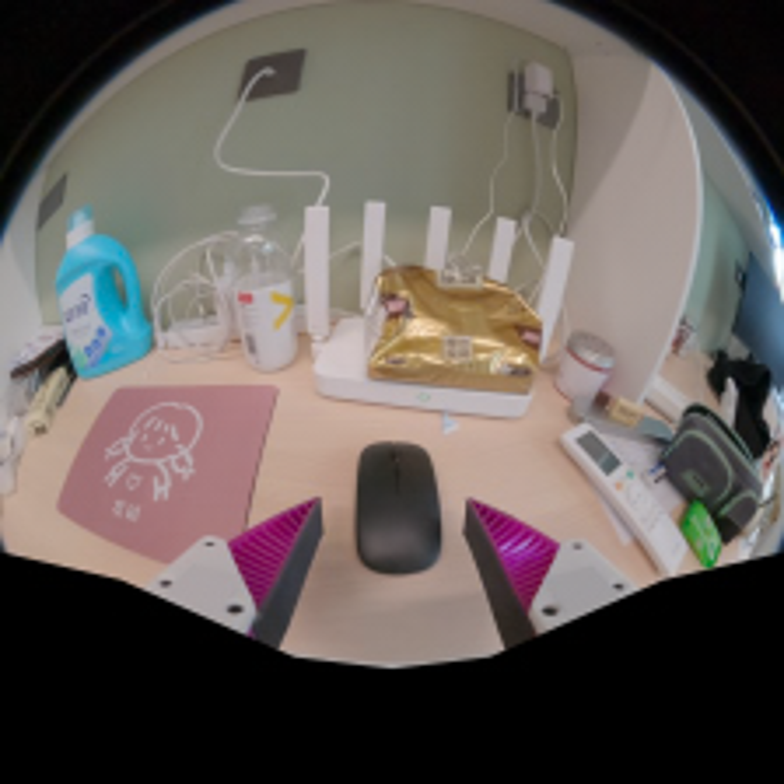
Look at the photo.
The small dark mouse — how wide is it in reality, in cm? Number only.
5.2
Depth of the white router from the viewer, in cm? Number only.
30.8
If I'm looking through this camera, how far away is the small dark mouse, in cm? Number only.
18.2
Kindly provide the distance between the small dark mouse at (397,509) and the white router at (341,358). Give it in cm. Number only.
17.4
